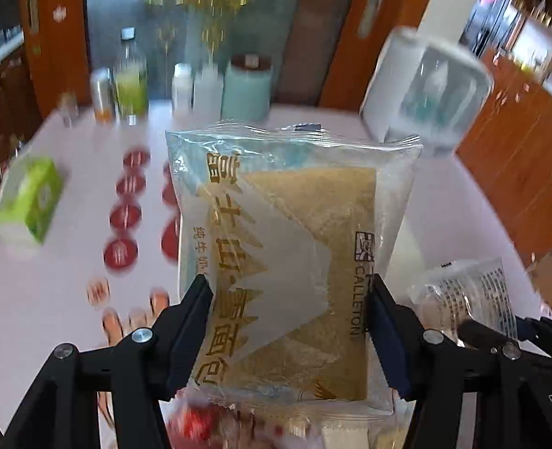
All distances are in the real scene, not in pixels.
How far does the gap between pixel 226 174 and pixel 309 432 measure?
325mm

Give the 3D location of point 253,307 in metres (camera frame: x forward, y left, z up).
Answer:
(0.104, 0.008, -0.031)

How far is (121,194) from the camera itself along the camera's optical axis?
0.429 metres

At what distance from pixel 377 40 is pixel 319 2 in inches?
6.88

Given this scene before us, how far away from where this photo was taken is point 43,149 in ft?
1.468

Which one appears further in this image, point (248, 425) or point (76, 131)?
point (76, 131)

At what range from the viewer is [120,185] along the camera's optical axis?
0.439 meters

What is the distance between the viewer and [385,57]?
0.541 meters

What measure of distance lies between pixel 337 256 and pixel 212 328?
2.19 inches

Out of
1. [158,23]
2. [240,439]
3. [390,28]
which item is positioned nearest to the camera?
[240,439]

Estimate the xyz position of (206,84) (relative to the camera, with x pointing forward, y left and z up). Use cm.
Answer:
(50.3, 13.9, 27.2)

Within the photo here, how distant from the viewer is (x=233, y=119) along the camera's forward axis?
0.585m

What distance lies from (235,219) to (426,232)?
1.691 ft

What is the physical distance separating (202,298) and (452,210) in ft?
2.125

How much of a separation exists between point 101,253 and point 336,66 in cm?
65.3

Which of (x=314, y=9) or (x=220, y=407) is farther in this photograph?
(x=314, y=9)

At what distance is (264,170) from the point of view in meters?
0.104

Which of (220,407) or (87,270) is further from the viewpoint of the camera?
(87,270)

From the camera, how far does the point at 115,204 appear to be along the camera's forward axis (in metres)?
0.416

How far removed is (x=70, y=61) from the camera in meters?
0.451

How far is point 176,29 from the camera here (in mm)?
498

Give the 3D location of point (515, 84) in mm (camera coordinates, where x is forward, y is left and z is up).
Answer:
(1280, -1668, 941)

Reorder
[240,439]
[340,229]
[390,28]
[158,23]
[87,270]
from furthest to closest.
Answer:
[390,28] > [158,23] > [87,270] > [240,439] > [340,229]
